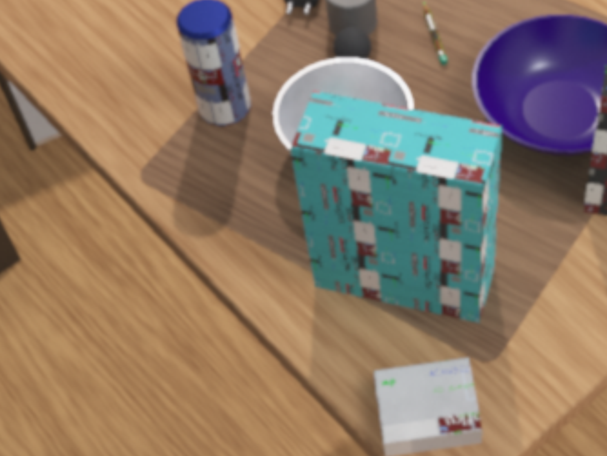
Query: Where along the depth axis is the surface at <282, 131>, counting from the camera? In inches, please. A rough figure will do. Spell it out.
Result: Forty-seven inches.
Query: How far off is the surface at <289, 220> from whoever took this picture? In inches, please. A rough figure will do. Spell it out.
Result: Forty-seven inches.
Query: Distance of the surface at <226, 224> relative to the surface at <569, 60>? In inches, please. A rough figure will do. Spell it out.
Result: Fifteen inches.
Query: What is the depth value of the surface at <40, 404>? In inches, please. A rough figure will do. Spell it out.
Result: Eighty-six inches.
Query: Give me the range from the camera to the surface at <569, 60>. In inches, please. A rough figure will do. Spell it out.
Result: Forty-nine inches.
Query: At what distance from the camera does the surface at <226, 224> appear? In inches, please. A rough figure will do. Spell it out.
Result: Forty-seven inches.
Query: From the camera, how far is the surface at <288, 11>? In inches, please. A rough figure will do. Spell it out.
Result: Fifty-two inches.
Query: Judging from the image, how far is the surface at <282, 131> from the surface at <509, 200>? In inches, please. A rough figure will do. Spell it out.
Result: Nine inches.
